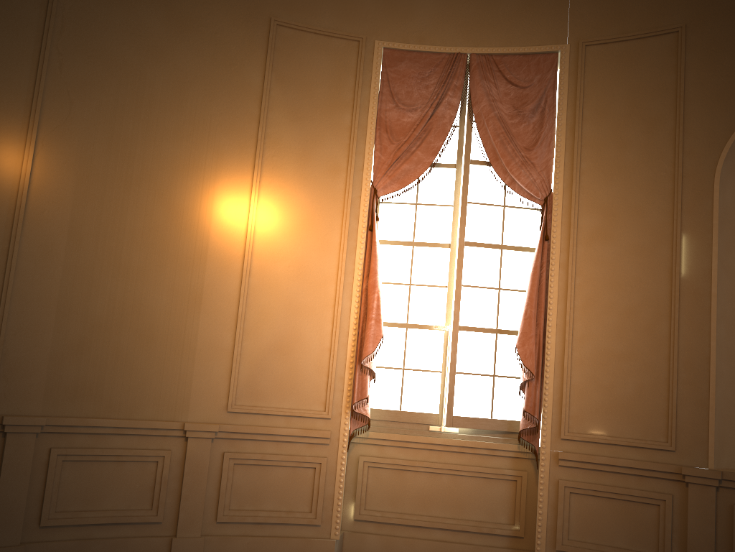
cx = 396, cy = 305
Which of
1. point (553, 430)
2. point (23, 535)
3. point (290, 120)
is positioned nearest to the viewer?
point (23, 535)

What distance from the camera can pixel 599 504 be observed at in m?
4.08

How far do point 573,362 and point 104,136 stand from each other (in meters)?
3.37

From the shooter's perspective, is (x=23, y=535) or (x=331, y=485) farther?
(x=331, y=485)

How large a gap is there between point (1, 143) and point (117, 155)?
24.9 inches

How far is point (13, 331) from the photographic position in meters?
3.66

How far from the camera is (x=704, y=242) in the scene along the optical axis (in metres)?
4.02

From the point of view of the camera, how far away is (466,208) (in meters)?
4.67

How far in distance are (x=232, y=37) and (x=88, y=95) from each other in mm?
1085

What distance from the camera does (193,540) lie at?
4.03m

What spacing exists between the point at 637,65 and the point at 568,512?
3.06 meters

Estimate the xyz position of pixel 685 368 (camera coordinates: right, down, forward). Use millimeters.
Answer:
(1796, 391, 3966)

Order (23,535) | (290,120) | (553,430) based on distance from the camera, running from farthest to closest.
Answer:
(290,120), (553,430), (23,535)

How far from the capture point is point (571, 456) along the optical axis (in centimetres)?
415

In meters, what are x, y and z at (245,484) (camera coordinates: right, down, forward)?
(-1.01, 1.19, 4.24)

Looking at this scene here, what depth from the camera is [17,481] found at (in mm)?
3595

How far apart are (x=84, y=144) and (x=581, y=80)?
335 centimetres

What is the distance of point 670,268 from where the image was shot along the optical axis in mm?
4101

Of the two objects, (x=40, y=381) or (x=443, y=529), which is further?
(x=443, y=529)

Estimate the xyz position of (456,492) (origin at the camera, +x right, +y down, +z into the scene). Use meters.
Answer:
(0.43, 1.33, 4.54)

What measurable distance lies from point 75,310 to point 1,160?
3.08 feet

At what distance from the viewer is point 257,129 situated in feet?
14.7
